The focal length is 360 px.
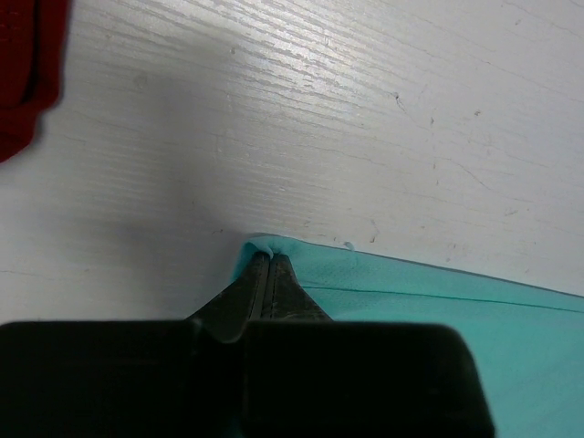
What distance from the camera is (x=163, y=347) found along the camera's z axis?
34 millimetres

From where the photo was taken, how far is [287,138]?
13.4 cm

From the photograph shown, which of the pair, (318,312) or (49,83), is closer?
(318,312)

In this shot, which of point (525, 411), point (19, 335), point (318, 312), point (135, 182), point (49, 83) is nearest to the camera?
point (19, 335)

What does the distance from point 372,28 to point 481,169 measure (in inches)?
3.04

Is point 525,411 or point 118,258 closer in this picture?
point 118,258

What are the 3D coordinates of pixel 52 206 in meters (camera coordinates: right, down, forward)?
(-0.083, -0.006, 0.127)

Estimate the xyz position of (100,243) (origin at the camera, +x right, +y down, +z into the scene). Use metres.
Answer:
(-0.070, 0.008, 0.136)

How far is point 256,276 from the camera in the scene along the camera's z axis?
0.374 ft

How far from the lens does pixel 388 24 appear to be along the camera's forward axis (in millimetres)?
124

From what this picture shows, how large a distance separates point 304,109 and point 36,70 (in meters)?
0.084

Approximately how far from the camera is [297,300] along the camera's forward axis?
94 mm

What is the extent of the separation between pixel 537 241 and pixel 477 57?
0.328 feet

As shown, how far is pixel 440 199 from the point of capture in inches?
6.18

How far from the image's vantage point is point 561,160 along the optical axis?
0.529ft

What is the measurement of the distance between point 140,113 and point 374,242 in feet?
0.351

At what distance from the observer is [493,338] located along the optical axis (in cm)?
20.5

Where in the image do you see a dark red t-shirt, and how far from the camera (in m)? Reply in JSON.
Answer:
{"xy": [26, 68], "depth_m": 0.100}
